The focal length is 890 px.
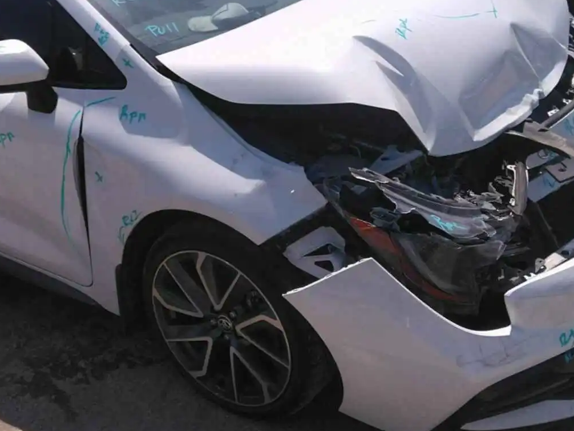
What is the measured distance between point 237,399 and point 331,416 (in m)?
0.32

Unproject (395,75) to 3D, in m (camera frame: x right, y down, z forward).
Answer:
(0.34, -0.44, 2.79)

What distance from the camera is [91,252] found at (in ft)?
10.3

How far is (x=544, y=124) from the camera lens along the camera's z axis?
120 inches

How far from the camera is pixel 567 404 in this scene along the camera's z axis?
2.65 metres

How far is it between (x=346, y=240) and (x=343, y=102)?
0.41 m

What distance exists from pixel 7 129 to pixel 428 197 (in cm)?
156

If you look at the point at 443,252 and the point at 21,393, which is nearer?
the point at 443,252

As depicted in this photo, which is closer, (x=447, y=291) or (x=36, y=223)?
(x=447, y=291)

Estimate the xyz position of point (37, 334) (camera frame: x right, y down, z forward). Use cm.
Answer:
(-103, 49, 365)

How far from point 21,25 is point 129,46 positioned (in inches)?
19.6

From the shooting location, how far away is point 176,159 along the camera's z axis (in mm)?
2788

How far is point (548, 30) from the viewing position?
337 cm

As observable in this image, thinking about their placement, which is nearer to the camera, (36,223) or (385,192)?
(385,192)

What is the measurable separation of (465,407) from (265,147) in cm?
95

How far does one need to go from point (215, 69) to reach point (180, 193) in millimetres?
427

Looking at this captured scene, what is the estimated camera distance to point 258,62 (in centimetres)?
281

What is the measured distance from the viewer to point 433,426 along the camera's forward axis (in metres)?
2.61

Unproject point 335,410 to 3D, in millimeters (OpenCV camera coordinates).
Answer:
(161, 651, 3044)

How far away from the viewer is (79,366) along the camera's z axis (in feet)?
11.2

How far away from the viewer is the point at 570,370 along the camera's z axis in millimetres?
2636
